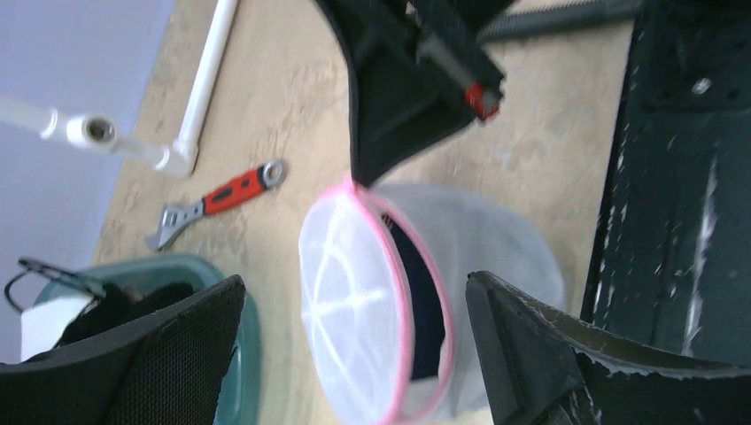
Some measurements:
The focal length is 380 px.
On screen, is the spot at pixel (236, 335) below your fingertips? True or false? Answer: True
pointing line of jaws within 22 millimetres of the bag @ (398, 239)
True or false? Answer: False
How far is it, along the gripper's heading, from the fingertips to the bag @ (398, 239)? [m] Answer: Around 0.053 metres
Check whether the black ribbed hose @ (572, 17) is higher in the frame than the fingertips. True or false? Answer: True
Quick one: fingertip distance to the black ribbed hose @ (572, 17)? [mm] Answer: Around 337 millimetres
